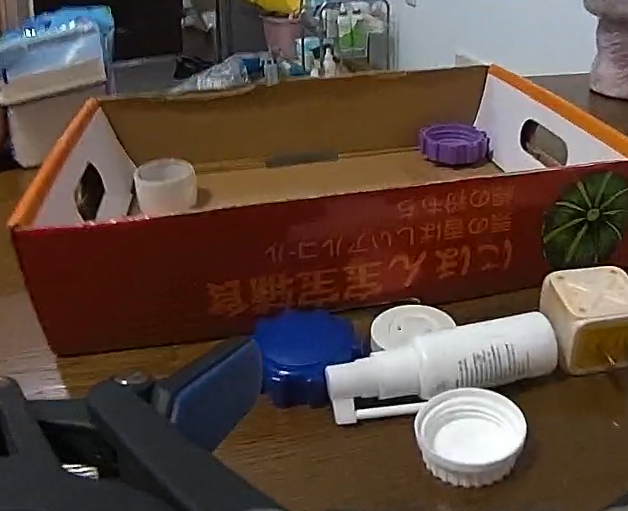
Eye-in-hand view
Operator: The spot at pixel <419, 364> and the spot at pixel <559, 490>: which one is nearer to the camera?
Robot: spot at pixel <559, 490>
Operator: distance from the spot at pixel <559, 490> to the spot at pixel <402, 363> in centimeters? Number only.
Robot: 7.9
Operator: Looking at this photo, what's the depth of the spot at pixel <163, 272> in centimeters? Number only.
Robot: 28.2
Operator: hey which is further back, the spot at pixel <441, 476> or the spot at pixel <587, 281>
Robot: spot at pixel <587, 281>
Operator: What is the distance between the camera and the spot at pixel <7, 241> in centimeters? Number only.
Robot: 41.5
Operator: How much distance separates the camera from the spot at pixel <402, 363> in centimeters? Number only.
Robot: 24.7
